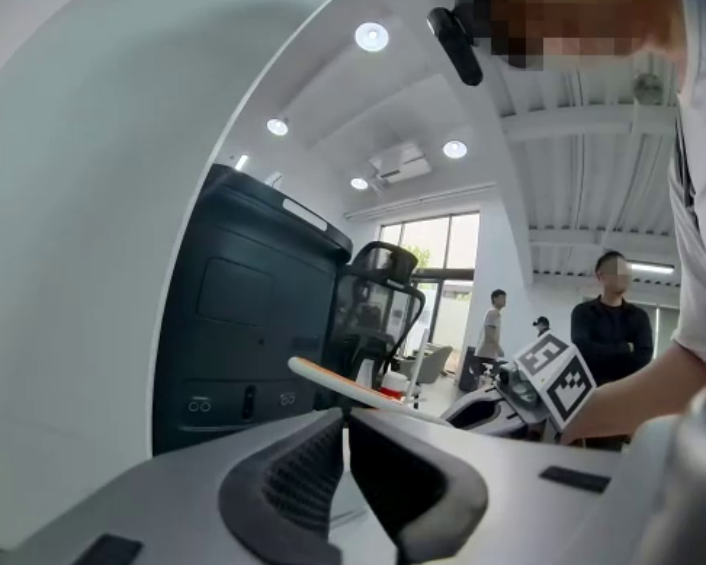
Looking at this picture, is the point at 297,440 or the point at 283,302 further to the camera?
the point at 283,302

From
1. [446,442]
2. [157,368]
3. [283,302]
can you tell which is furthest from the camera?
[283,302]

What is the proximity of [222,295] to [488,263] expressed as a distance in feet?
17.662

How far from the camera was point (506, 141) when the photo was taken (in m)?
1.393

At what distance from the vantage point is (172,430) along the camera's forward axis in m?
0.300

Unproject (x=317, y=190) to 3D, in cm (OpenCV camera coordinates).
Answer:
(-98.6, -261.6, 601.1)

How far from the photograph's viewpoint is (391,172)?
17.770 feet

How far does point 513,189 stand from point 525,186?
0.384 meters

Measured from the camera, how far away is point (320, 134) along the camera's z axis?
4827mm

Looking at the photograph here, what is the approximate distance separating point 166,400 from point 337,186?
6.830 meters

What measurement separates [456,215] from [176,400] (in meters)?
6.463

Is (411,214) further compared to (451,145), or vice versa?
(411,214)

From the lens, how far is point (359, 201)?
694.1 cm

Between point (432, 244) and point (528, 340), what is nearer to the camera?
point (528, 340)

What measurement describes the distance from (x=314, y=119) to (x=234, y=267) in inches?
215.02

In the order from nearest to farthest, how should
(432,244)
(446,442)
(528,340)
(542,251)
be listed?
1. (446,442)
2. (542,251)
3. (528,340)
4. (432,244)

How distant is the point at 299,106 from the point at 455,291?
557.5cm

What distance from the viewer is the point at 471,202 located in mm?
5158

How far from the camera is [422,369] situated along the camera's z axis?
4.128ft

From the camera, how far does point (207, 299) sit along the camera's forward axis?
1.226 feet

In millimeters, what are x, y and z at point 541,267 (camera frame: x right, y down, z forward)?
(3780, -370, 3706)

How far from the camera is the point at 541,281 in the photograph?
3.800 meters

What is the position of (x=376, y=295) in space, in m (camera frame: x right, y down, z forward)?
(0.102, 0.055, 0.927)
